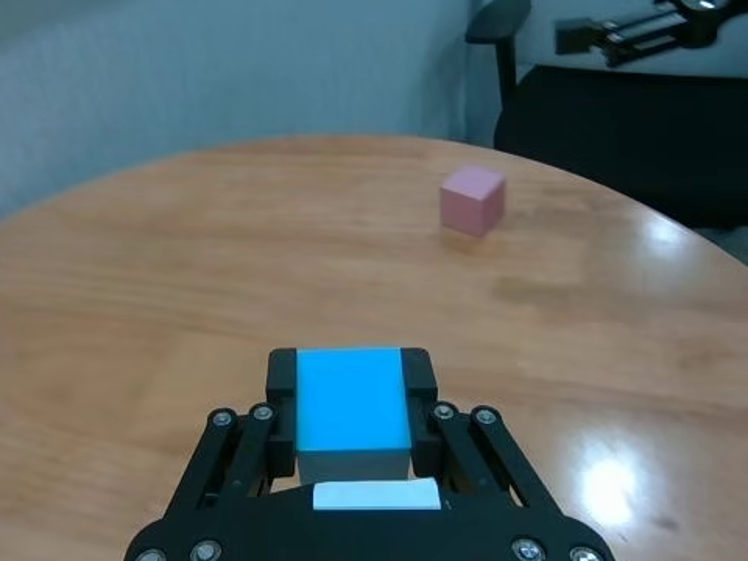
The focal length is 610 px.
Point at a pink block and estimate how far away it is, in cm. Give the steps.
Pixel: (471, 197)
Opposite edges: (463, 232), (481, 169)
Apparent size = √((481 − 463)² + (232 − 169)²) = 66 px
True size ≈ 4.1 cm
Depth = focal length × true size ÷ apparent size = 610 × 4.1 ÷ 66 = 37.9 cm
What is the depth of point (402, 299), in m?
0.35
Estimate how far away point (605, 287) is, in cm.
33.6
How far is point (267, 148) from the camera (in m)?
0.52
